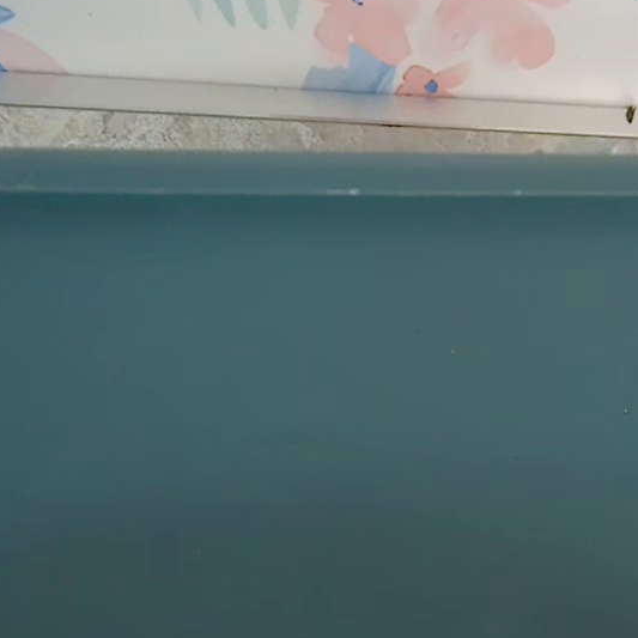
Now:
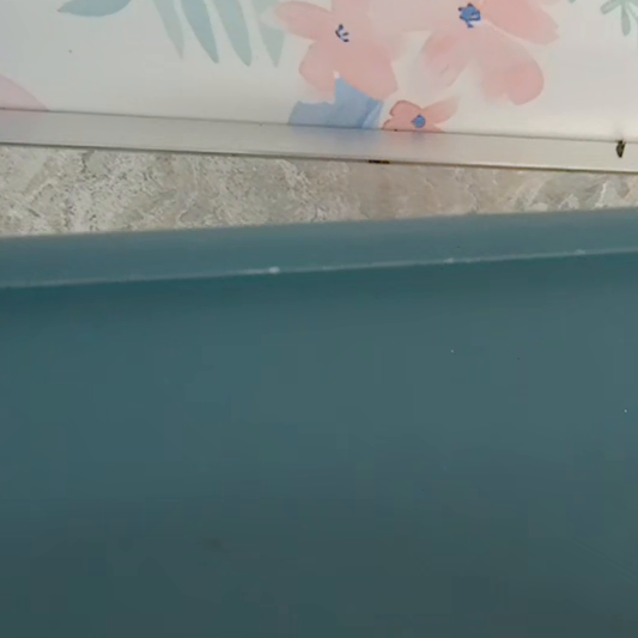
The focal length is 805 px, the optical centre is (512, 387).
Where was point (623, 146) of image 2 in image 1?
[632, 112]
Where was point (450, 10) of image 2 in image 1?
out of view
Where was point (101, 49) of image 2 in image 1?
[120, 12]
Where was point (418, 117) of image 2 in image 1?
[430, 82]
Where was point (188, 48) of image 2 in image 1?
[206, 11]
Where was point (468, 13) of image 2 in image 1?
out of view
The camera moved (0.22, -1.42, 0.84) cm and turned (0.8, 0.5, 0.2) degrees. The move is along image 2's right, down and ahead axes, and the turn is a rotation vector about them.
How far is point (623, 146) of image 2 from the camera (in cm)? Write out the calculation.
Match in image 1: (632, 112)
Lens distortion: small, but non-square pixels can throw off triangulation
Depth ≈ 47.6 cm
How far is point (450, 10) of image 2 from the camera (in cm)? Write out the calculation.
Match in image 1: out of view, so can't triangulate
Depth ≈ 40.6 cm
